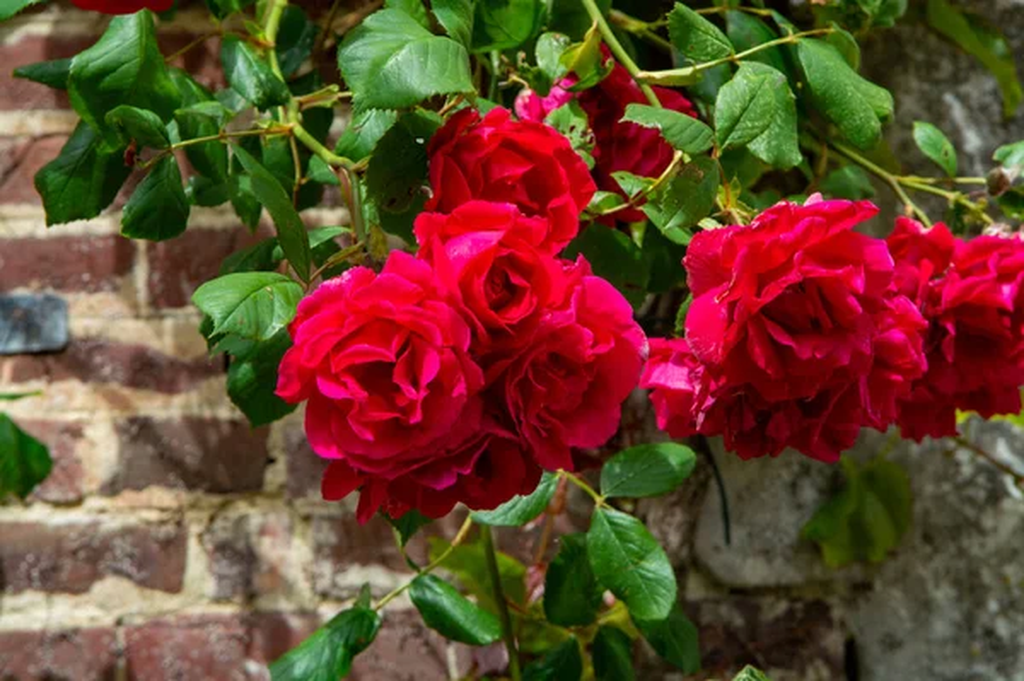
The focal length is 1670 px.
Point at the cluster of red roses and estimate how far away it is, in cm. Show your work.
Position in the image: (466, 335)
Edge pixels: (364, 519), (569, 144)
Apparent size = sqrt((569 - 364)^2 + (519 - 144)^2) = 427 px
Actual size: about 20.2 cm
Depth = focal length * actual size / apparent size = 1670 * 20.2 / 427 = 79.0 cm
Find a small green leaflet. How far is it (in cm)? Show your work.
Position in the image: (250, 302)
Edge pixels: (195, 302), (297, 302)
Apparent size = 297 - 195 = 102 px
Actual size: about 5.1 cm
Depth = focal length * actual size / apparent size = 1670 * 5.1 / 102 = 83.5 cm
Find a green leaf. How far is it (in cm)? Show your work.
Position in the image: (122, 74)
Edge pixels: (89, 123), (152, 16)
Apparent size = sqrt((152 - 89)^2 + (123 - 16)^2) = 124 px
Actual size: about 7.3 cm
Depth = focal length * actual size / apparent size = 1670 * 7.3 / 124 = 98.3 cm
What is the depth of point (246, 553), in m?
1.304
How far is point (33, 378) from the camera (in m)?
1.307
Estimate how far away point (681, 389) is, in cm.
89.3
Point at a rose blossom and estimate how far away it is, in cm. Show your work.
Position in the image: (791, 333)
Edge pixels: (681, 432), (883, 244)
Apparent size = sqrt((883 - 681)^2 + (432 - 244)^2) = 276 px
Actual size: about 13.7 cm
Depth = focal length * actual size / apparent size = 1670 * 13.7 / 276 = 82.9 cm
